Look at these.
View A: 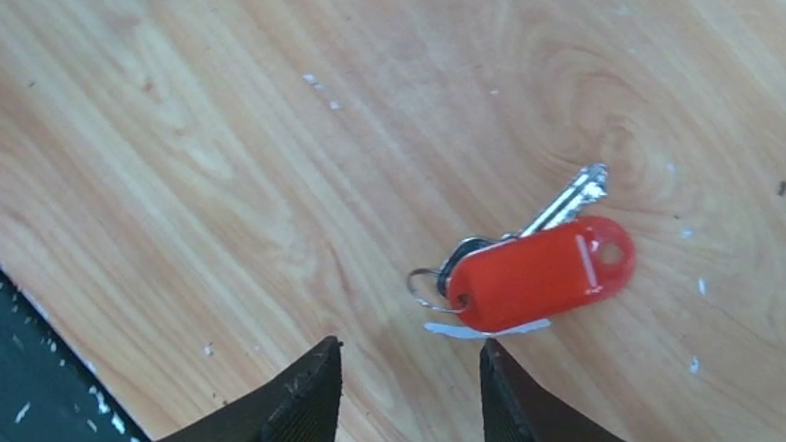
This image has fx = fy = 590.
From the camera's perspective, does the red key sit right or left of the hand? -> Right.
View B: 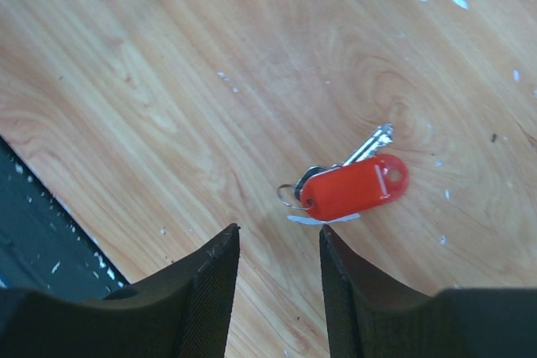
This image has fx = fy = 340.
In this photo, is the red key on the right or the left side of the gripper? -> Right.
